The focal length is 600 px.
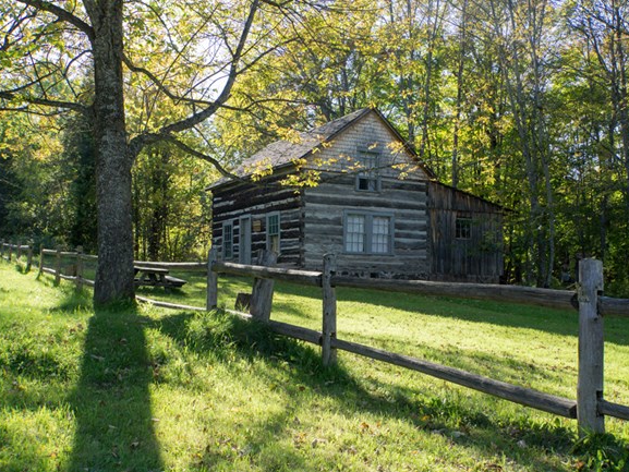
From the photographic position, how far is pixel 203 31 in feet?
40.9

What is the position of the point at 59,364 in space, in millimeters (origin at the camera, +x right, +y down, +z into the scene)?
(-2706, 1365, 6425)

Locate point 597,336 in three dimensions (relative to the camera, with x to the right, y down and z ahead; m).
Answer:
(2.33, 0.82, 4.88)

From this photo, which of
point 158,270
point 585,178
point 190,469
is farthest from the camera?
point 585,178

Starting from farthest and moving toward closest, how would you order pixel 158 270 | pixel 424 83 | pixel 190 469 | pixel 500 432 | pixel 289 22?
1. pixel 424 83
2. pixel 158 270
3. pixel 289 22
4. pixel 500 432
5. pixel 190 469

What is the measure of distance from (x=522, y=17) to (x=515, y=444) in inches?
902

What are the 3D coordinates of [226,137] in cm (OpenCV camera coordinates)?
(-204, -227, 1394)

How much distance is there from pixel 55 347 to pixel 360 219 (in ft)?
62.7

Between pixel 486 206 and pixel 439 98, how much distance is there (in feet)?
31.9

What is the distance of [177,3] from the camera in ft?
39.6

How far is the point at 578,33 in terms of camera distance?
24.8m

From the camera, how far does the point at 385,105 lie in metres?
39.8

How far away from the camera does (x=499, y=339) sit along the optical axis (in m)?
12.7

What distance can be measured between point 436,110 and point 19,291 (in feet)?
98.2

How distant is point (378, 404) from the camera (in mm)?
6148

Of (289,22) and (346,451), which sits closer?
(346,451)

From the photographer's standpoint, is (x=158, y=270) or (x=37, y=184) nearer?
(x=158, y=270)

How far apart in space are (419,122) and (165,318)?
30.3 meters

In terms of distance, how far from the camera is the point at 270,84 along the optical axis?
1533 centimetres

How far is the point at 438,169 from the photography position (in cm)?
4108

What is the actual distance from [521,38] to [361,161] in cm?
844

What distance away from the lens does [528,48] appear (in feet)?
84.4

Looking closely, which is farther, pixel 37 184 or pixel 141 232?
pixel 141 232
